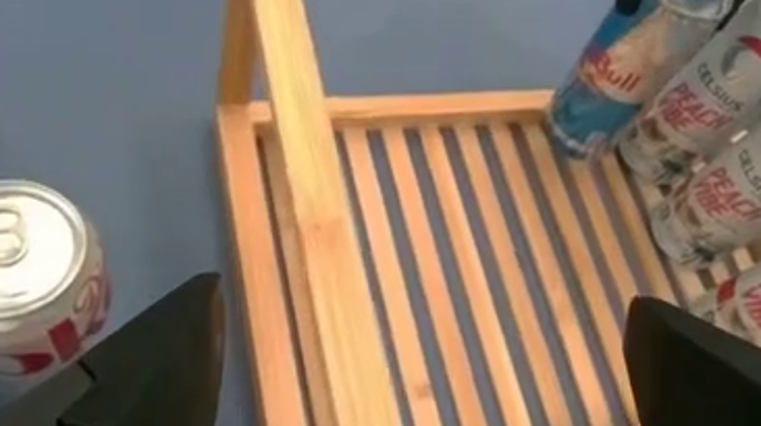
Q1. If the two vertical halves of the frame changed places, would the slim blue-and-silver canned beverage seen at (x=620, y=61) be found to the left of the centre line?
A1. yes

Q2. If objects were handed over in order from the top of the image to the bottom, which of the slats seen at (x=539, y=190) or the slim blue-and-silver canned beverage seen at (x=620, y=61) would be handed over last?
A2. the slats

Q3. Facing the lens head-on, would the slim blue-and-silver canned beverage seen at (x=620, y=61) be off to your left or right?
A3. left

